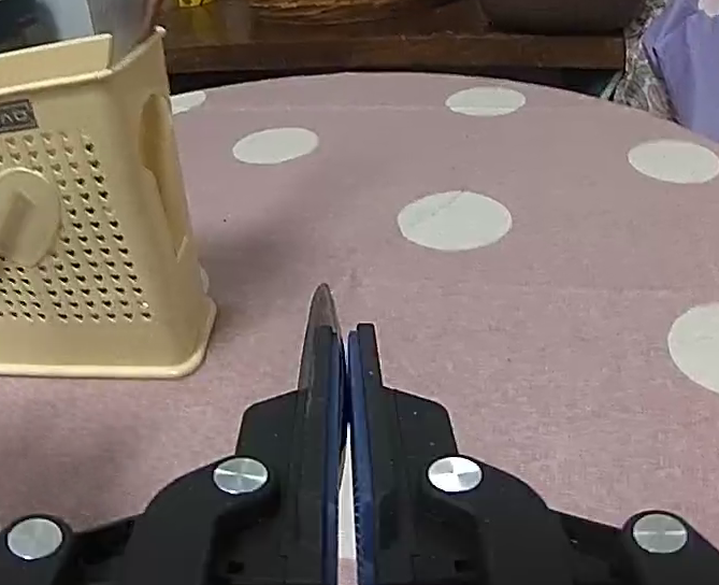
Operator: Need to know how much deeper the point at 325,166 is than the point at 235,426. A rough figure will do.
Robot: Roughly 206 millimetres farther from the camera.
Operator: what is distance of the point at 311,222 to the camera
A rough figure will do.
Robot: Looks like 431 millimetres.
Operator: So how far away from us is the point at 434,270 in this picture? A rough figure will do.
Robot: Somewhere near 372 millimetres.
Operator: From the camera, how far is the point at 54,446? A rough figure will do.
Robot: Somewhere near 284 millimetres.
